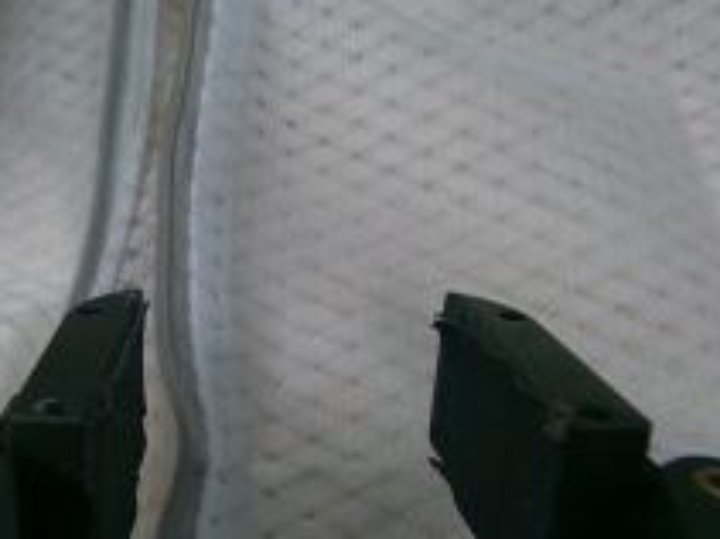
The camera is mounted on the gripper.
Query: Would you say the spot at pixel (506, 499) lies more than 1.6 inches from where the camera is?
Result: Yes.
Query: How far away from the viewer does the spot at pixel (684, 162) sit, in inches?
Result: Somewhere near 6.6 inches.
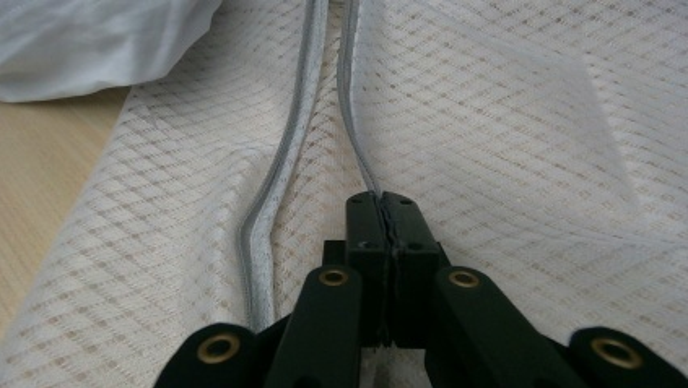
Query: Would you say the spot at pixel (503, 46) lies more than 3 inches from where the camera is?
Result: Yes.
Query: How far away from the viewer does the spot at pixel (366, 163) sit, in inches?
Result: Somewhere near 5.0 inches.
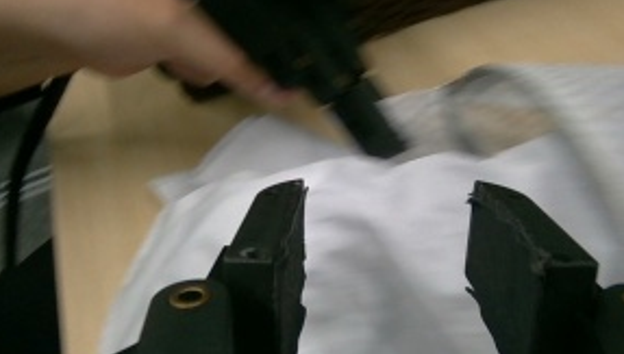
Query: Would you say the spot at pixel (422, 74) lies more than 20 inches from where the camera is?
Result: No.
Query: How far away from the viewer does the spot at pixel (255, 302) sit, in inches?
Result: Somewhere near 2.9 inches.
